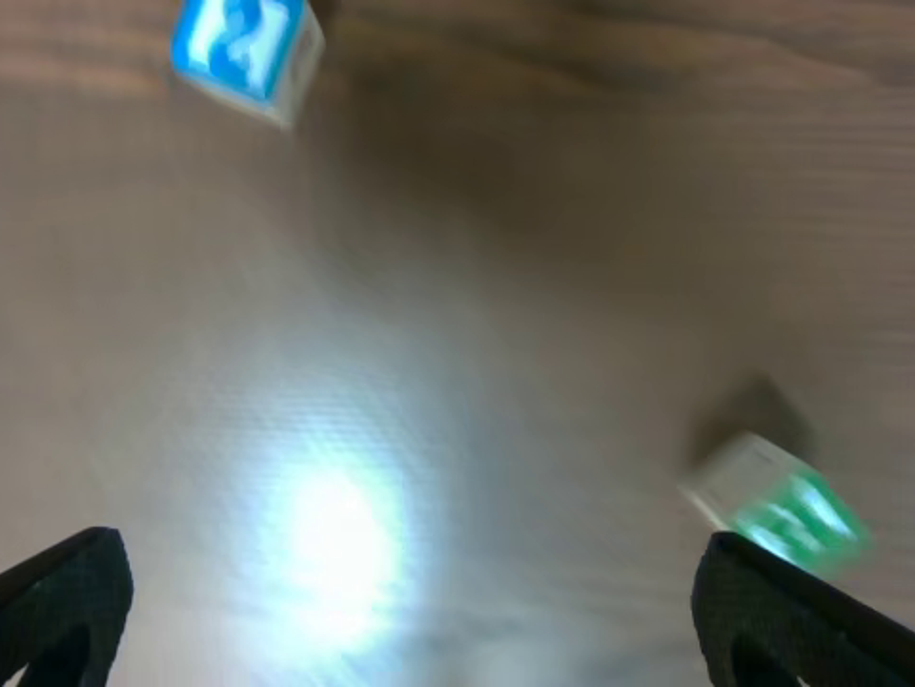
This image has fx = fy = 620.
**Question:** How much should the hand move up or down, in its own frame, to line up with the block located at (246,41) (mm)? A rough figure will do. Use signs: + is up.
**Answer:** 73

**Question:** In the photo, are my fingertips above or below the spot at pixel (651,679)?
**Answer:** above

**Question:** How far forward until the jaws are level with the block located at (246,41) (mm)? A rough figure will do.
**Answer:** 109

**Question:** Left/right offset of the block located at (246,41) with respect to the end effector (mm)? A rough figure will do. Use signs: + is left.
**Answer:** 41

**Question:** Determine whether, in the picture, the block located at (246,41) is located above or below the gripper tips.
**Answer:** above

